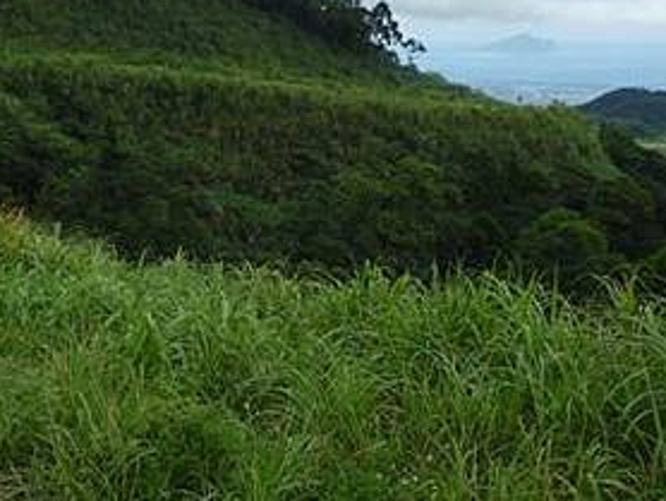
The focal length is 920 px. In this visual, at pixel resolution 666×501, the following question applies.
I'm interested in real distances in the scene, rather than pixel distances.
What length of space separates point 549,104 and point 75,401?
3892cm

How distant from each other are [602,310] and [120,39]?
3919 cm

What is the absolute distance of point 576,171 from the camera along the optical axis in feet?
103

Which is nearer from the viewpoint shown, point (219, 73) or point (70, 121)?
point (70, 121)

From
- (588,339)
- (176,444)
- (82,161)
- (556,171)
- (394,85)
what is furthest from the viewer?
(394,85)

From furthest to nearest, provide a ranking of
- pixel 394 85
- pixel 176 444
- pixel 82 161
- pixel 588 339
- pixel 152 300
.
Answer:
pixel 394 85 > pixel 82 161 > pixel 152 300 > pixel 588 339 > pixel 176 444

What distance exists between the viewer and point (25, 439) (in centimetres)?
368

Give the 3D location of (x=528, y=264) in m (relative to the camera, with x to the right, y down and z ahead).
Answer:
(3.21, 0.20, 16.09)

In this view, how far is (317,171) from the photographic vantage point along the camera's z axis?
31.2 m

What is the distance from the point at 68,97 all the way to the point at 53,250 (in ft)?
71.8

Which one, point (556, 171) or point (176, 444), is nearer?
point (176, 444)

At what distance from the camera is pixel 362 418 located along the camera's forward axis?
390 centimetres

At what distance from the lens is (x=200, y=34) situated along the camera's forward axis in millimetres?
42724

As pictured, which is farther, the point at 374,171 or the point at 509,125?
the point at 509,125

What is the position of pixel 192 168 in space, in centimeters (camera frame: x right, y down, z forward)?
(-433, -251, 2811)

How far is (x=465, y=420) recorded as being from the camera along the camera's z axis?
382cm

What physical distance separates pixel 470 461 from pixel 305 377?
2.85 feet

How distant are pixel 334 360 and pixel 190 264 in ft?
12.4

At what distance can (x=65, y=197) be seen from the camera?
2174 cm

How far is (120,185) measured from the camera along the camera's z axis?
22.6 m

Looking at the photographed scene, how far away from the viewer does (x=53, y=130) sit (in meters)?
26.2

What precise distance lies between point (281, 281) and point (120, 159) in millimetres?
20414

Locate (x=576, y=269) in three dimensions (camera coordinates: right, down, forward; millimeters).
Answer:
(3645, 252, 14755)
